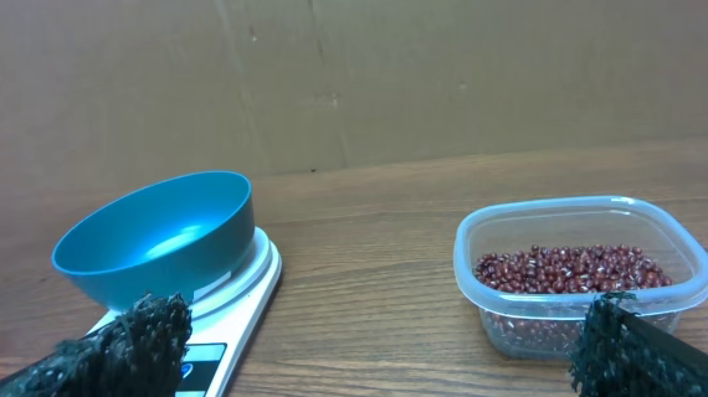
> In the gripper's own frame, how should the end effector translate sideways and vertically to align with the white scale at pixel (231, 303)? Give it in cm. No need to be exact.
14 left, 18 down
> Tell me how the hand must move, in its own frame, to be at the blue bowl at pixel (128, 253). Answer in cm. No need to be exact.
27 left, 17 down, 26 forward
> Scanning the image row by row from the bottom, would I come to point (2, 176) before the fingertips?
no
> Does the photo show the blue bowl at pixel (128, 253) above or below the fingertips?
above
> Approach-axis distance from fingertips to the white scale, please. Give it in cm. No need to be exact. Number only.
20
